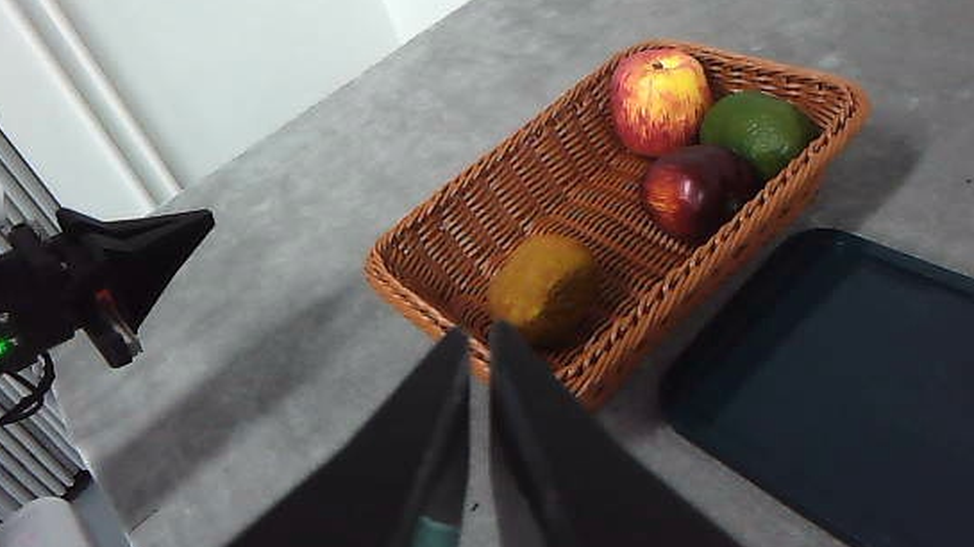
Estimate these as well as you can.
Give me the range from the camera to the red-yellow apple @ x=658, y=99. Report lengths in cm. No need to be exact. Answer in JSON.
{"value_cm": 54}
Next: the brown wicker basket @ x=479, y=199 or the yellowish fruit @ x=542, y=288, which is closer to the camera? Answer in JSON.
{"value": "yellowish fruit"}
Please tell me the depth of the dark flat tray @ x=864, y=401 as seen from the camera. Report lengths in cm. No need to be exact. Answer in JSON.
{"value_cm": 40}
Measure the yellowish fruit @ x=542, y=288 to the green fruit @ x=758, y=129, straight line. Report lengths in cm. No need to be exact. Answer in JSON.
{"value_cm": 17}
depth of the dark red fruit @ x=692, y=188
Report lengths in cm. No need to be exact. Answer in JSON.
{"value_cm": 47}
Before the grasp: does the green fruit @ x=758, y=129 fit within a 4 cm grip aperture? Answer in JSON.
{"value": false}
